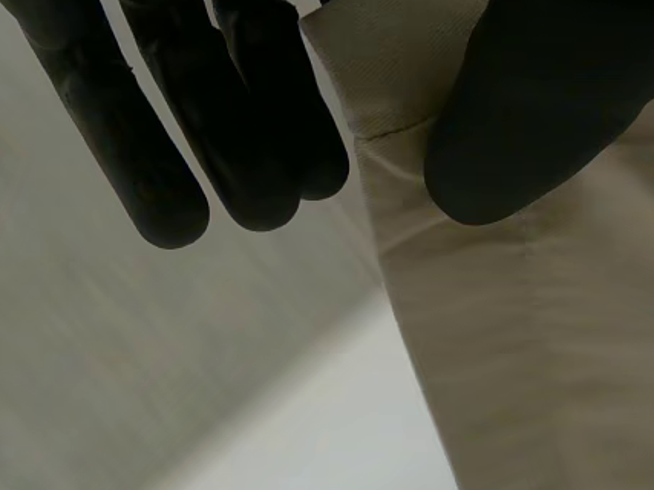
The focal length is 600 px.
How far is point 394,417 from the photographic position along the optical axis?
502 millimetres

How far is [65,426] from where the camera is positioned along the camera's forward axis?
0.641m

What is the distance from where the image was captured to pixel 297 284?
27.98 inches

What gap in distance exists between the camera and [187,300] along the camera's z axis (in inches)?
26.53

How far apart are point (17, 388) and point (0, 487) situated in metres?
0.105

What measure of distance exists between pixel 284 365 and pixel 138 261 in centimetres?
20.5

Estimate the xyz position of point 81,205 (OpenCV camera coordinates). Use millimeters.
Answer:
(-259, -42, 636)

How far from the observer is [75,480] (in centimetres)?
64.7

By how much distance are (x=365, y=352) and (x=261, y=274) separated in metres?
0.150

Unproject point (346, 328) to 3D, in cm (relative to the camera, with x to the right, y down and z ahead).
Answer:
(2.4, 10.1, 73.2)

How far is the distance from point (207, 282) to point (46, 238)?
0.174 meters

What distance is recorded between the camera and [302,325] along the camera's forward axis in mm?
715

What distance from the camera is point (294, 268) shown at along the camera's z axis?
70.9cm

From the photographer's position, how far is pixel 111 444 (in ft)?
2.153

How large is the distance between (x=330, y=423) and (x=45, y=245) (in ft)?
1.136

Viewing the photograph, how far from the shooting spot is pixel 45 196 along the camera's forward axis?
2.052 ft

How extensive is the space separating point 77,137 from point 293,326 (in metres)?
0.317

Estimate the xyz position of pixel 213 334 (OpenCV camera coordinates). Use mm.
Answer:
(-128, 101, 684)
